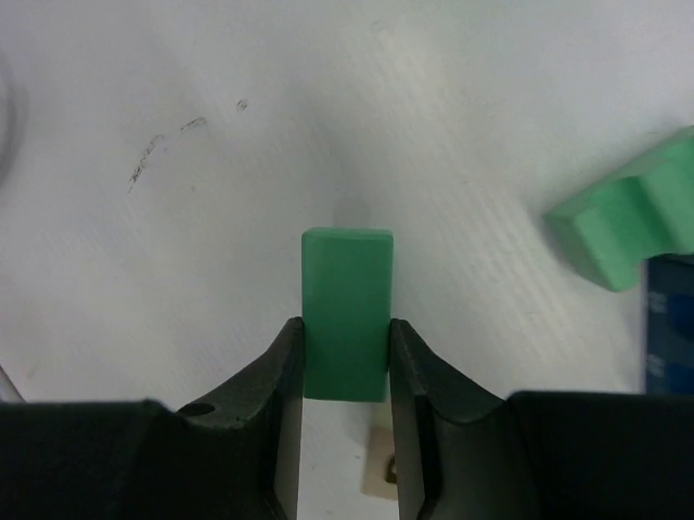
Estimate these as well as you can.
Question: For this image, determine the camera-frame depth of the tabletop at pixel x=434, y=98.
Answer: 147 mm

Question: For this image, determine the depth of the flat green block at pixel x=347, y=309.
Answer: 139 mm

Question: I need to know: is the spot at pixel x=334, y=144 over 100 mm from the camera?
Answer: yes

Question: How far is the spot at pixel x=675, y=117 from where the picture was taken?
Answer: 138 mm

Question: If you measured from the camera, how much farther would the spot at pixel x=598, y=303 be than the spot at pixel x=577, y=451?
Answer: 120 mm

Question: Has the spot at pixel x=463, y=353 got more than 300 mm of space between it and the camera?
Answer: no

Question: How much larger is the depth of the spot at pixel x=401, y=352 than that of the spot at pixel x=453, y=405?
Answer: 35 mm

